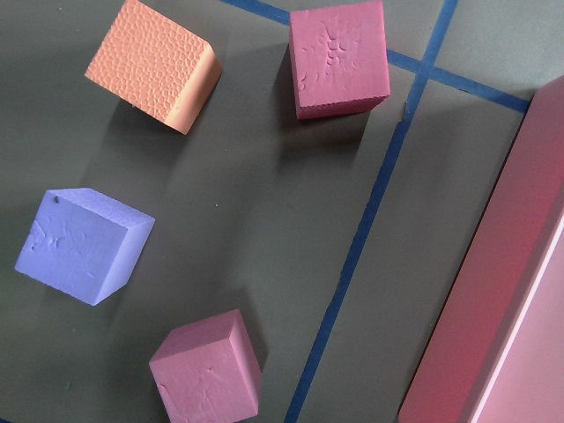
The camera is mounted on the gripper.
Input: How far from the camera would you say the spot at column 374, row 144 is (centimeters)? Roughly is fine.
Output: About 33 cm.
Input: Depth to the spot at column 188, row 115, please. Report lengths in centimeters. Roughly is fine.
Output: It's roughly 30 cm from the lens.
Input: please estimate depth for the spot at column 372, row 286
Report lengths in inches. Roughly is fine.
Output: The depth is 13 in.
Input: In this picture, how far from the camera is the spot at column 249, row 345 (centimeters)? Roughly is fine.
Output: Roughly 33 cm from the viewpoint.
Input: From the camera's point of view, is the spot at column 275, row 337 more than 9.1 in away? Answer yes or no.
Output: yes
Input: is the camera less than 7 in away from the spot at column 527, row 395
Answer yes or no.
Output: no
